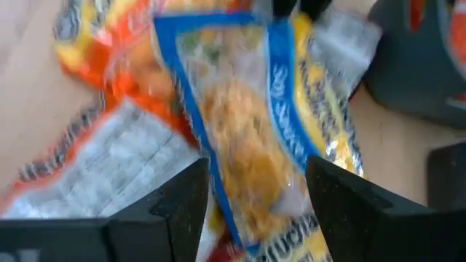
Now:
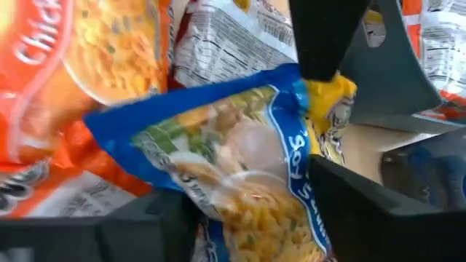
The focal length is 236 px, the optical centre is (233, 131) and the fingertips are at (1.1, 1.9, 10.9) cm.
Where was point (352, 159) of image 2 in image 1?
[394, 150]
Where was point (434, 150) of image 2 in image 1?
out of view
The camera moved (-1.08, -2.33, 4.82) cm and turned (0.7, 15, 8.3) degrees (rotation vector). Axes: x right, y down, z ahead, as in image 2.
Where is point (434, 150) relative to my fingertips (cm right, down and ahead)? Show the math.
Same point in image 1: out of view, so can't triangulate
Depth by eye ≈ 20.3 cm
Right of the camera ≈ 17.5 cm
Down from the camera ≈ 1.6 cm
From the fingertips = (right, down, depth) − fingertips = (17.5, 1.6, 20.3) − (1.1, 1.9, 10.9) = (16.4, -0.3, 9.4) cm
Would the fingertips close on that exact spot? no
